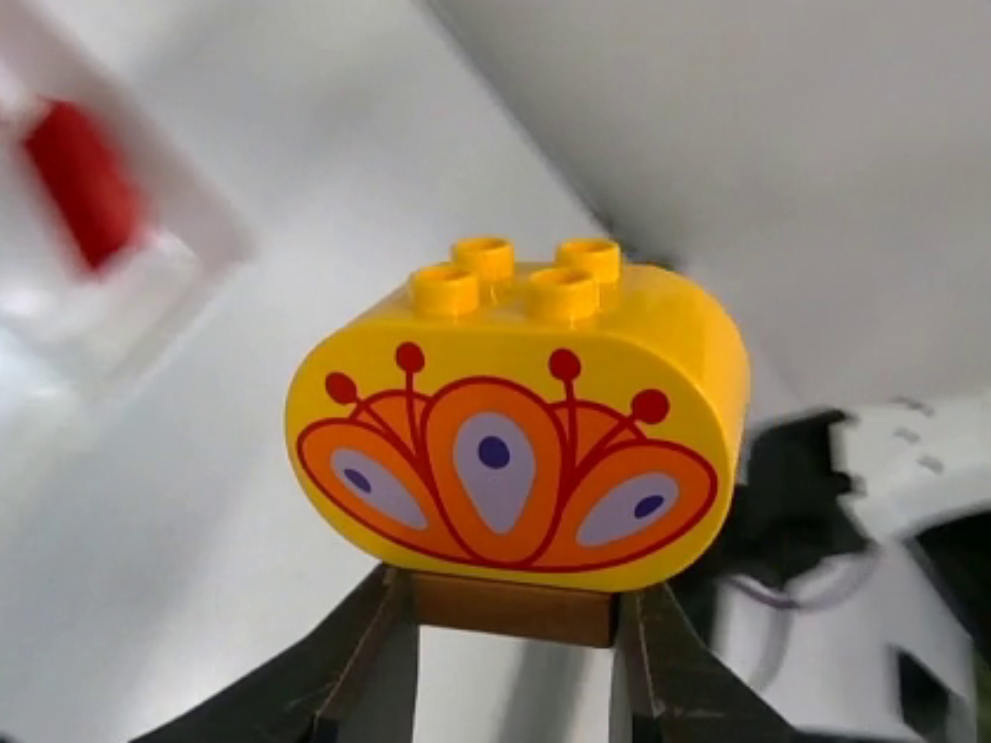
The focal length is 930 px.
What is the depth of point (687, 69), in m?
0.670
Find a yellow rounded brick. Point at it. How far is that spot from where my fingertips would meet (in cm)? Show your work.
Where the fingertips would meet: at (495, 591), depth ≈ 14.9 cm
Yellow rounded brick: at (541, 432), depth ≈ 11.3 cm
Forward = object depth − fingertip depth = 11.3 − 14.9 = -3.6 cm
Right of the fingertips ≈ 0.7 cm
Down from the fingertips ≈ -2.3 cm
Distance = √(forward² + right² + down²) = √((-3.6)² + 0.7² + (-2.3)²) = 4.3 cm
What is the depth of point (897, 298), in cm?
76.7
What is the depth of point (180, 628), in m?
0.354
